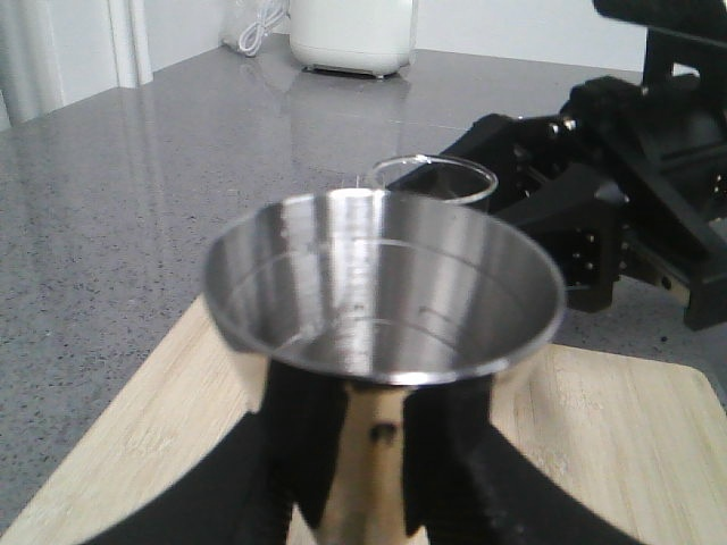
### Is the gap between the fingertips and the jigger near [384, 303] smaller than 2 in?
Yes

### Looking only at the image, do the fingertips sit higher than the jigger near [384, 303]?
No

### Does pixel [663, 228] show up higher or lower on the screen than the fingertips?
Higher

